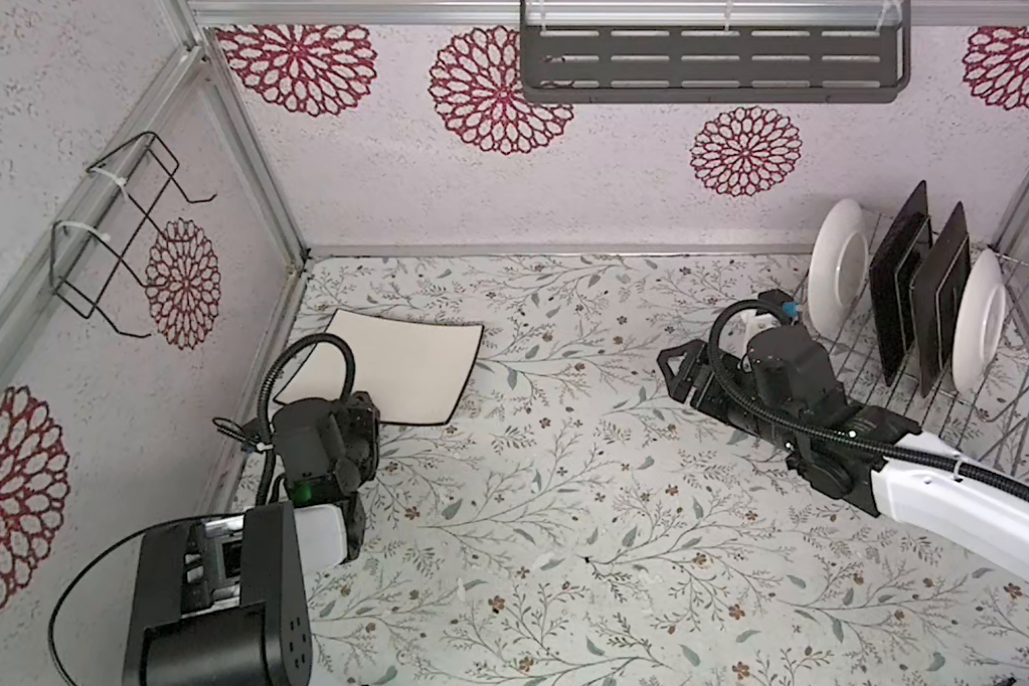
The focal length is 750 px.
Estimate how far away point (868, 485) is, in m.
0.593
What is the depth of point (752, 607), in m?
0.876
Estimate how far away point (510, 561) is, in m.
0.907
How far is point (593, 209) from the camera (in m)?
1.228
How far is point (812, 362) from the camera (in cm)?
62.6
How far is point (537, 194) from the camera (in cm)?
119.5
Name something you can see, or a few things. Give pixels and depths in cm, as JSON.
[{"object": "large black square plate", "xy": [904, 242], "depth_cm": 98.0}, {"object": "black plate with gold rim", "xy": [935, 287], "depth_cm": 93.2}]
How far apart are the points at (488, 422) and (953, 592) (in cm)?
62.3
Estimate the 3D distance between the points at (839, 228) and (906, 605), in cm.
48.6
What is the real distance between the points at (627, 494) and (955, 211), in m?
0.575
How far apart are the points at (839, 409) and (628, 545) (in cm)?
37.8
